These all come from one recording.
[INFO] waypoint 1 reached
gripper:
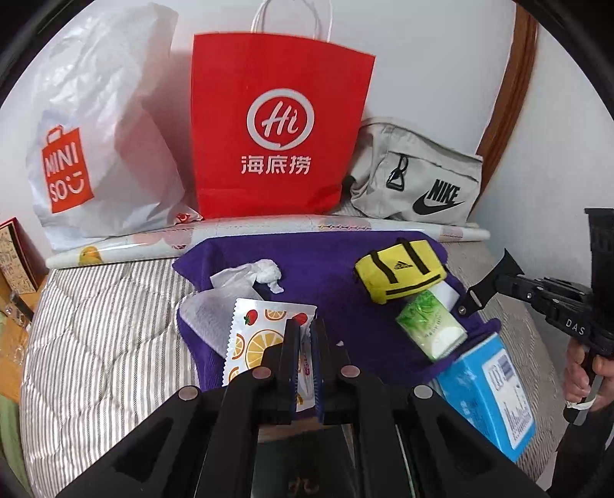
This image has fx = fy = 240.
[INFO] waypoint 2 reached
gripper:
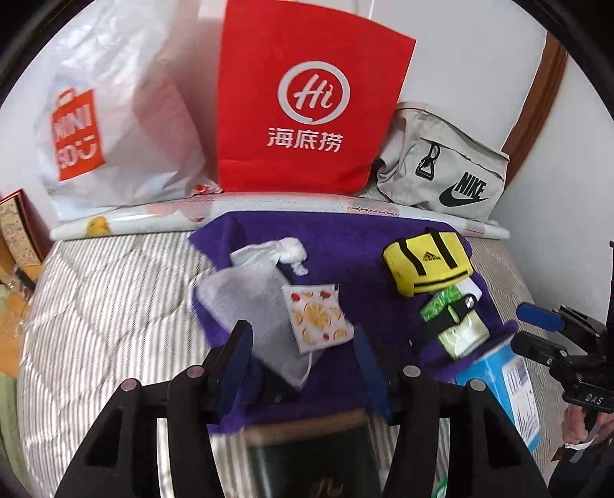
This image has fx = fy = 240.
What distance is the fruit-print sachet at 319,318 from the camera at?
About 21.0 cm
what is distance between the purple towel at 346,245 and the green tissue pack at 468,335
About 18.2 cm
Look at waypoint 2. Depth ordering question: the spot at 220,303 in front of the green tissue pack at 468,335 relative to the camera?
Yes
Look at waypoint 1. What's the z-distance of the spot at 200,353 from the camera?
About 17.9 cm
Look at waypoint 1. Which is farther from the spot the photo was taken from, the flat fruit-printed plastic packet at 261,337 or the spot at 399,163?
The spot at 399,163
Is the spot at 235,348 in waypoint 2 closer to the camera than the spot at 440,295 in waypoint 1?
Yes
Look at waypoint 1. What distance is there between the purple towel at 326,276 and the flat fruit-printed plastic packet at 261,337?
About 17.6 cm
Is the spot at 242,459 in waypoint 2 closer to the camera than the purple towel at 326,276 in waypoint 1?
Yes
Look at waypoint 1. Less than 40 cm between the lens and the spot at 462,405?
Yes
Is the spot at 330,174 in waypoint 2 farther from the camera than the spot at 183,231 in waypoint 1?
Yes
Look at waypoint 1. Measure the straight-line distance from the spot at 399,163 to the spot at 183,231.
About 34.5 cm
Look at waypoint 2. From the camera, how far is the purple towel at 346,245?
About 28.4 cm
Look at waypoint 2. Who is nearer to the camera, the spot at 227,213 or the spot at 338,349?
The spot at 338,349
